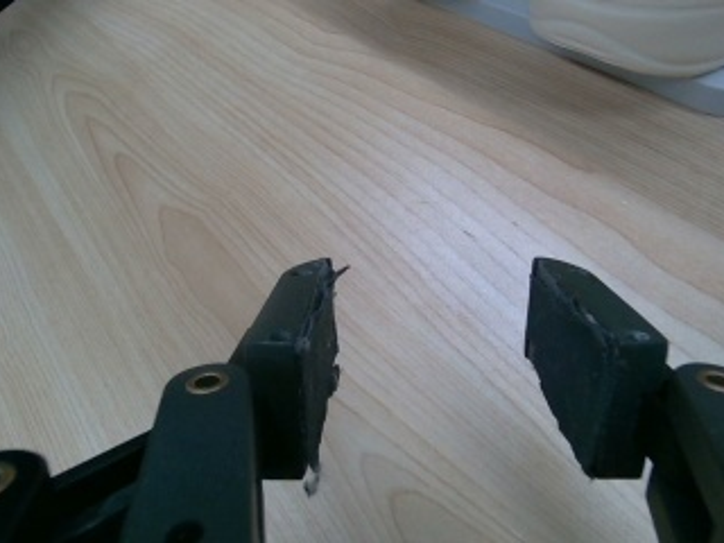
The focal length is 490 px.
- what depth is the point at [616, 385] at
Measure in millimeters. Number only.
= 69
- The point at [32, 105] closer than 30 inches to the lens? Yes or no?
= yes
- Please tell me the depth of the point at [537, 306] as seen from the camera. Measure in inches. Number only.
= 3.7
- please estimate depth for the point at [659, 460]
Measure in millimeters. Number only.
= 67
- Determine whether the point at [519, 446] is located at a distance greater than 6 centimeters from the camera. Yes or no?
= yes
